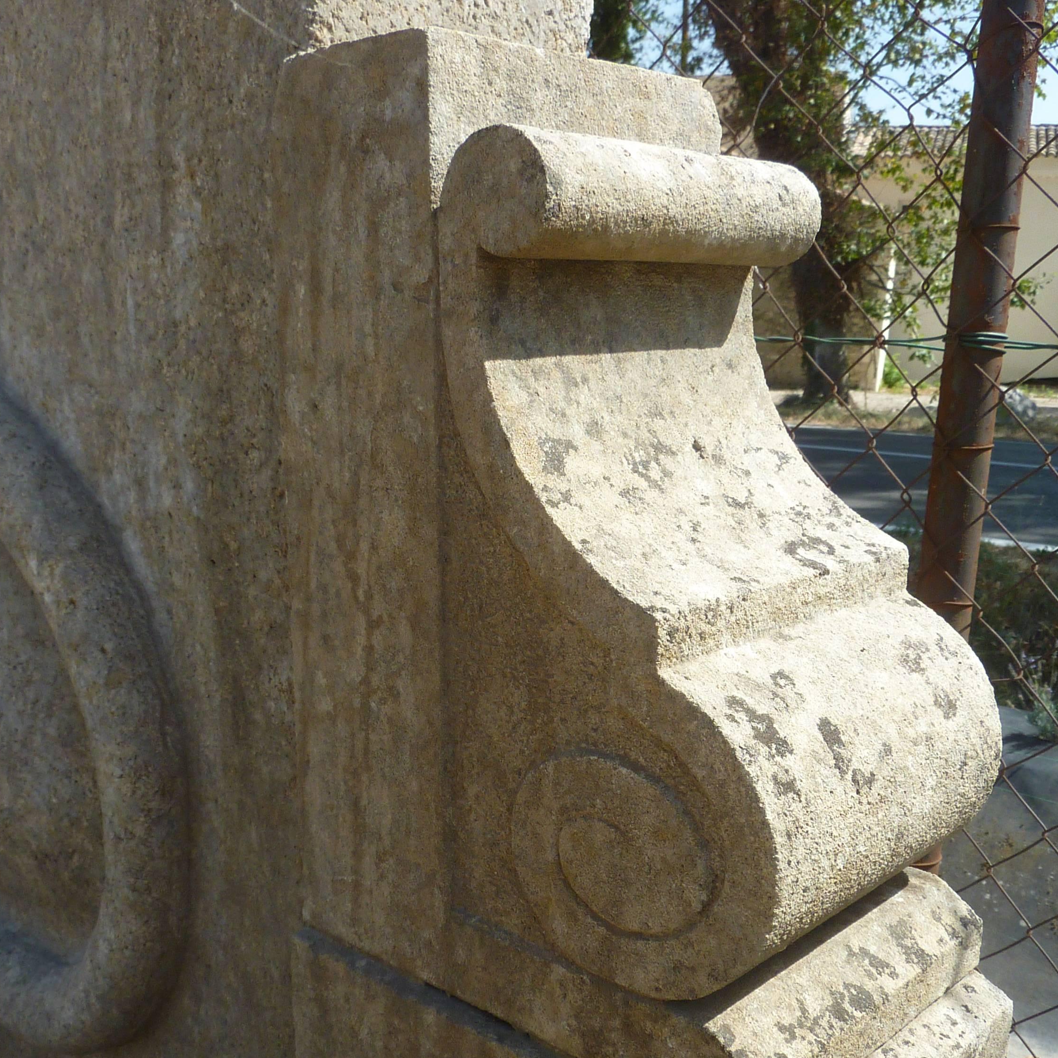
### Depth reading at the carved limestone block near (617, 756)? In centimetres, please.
The range from the camera to the carved limestone block near (617, 756) is 96.3 centimeters.

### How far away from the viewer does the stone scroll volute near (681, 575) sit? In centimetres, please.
Looking through the camera, the stone scroll volute near (681, 575) is about 97.4 centimeters away.

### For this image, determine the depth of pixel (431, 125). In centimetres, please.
In camera coordinates, pixel (431, 125) has a depth of 97.7 centimeters.

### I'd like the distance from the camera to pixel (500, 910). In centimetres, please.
Pixel (500, 910) lies at roughly 107.0 centimeters from the camera.

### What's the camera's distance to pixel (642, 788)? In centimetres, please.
The range from the camera to pixel (642, 788) is 94.7 centimeters.

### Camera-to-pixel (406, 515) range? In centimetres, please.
Measured from the camera, pixel (406, 515) is 105.2 centimeters away.

